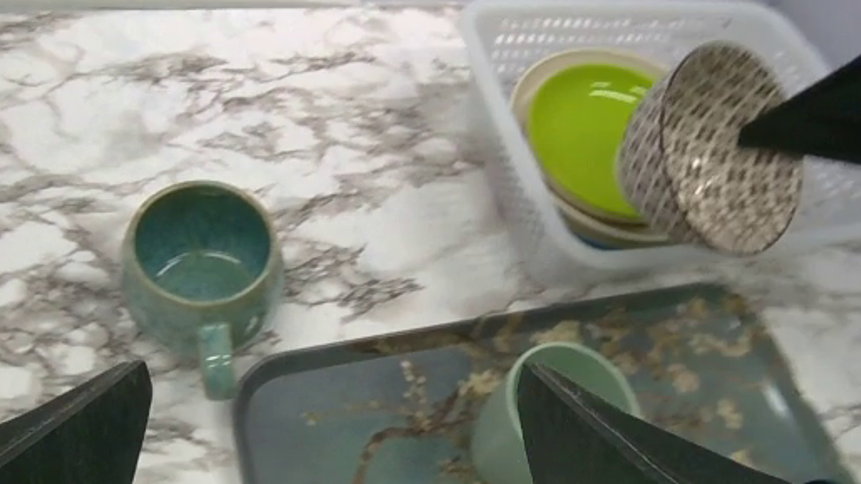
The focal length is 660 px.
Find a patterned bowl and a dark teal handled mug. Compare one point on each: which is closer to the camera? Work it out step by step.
Patterned bowl: pixel (716, 195), depth ≈ 37.8 cm
Dark teal handled mug: pixel (201, 258), depth ≈ 48.2 cm
Compare the depths: 37.8 < 48.2
Answer: patterned bowl
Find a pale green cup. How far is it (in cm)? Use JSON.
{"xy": [500, 459], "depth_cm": 39.3}
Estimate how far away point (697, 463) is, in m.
0.09
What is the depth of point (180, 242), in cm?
46.4
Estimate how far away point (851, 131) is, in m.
0.35
